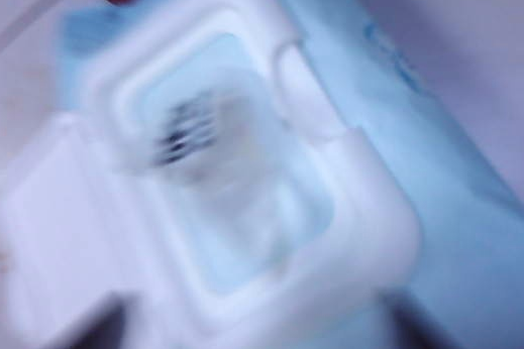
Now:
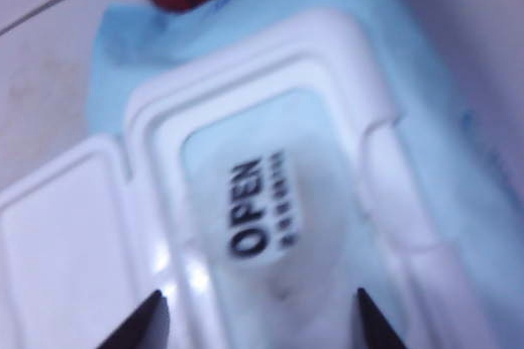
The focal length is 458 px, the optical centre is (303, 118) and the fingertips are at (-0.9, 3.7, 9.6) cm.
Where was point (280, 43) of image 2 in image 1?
[196, 1]
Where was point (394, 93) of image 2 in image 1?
[297, 20]
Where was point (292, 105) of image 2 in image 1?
[215, 49]
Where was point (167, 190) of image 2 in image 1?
[123, 140]
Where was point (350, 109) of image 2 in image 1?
[259, 40]
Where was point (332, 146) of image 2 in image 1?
[249, 73]
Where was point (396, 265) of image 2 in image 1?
[315, 156]
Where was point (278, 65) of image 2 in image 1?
[198, 19]
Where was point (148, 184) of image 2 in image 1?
[107, 138]
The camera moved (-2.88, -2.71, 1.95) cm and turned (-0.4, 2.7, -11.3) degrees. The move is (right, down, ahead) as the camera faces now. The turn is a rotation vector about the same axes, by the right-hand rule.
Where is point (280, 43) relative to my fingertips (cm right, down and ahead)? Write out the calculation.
Same point in image 1: (196, 1)
Lens distortion: small
With the camera's turn undone = (196, 1) rotated by (0.4, -2.7, 11.3) degrees = (199, -25)
Parallax in x = 199 - 280 = -81 px
Pixels from centre = 199 - 303 = -104 px
Depth = (focal length * move right - pixels from centre * move ahead) / parallax = (458 * (-2.88) - (-104) * 1.95) / (-81) = (-1319.04 - (-202.8)) / (-81) = -1116.24 / (-81) = 13.8 cm
Right of the camera = (x - centre x) * depth / focal length = (280 - 303) * 13.8 / 458 = -0.7 cm
Down from the camera = (y - centre y) * depth / focal length = (43 - 118) * 13.8 / 458 = -2.3 cm
Offset = (right, down, depth) - fingertips = (-0.7, -2.3, 13.8) - (-0.9, 3.7, 9.6) = (0.2, -6.0, 4.2) cm
Between the fingers? no
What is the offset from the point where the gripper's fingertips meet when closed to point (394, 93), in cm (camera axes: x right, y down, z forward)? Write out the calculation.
Same point in image 1: (297, 20)
Lens distortion: small
With the camera's turn undone = (297, 20) rotated by (0.4, -2.7, 11.3) degrees = (295, 15)
Parallax in x = 295 - 394 = -99 px
Pixels from centre = 295 - 303 = -8 px
Depth = (focal length * move right - pixels from centre * move ahead) / parallax = (458 * (-2.88) - (-8) * 1.95) / (-99) = (-1319.04 - (-15.6)) / (-99) = -1303.44 / (-99) = 13.2 cm
Right of the camera = (x - centre x) * depth / focal length = (394 - 303) * 13.2 / 458 = 2.6 cm
Down from the camera = (y - centre y) * depth / focal length = (93 - 118) * 13.2 / 458 = -0.7 cm
Offset = (right, down, depth) - fingertips = (2.6, -0.7, 13.2) - (-0.9, 3.7, 9.6) = (3.5, -4.4, 3.6) cm
Between the fingers? no
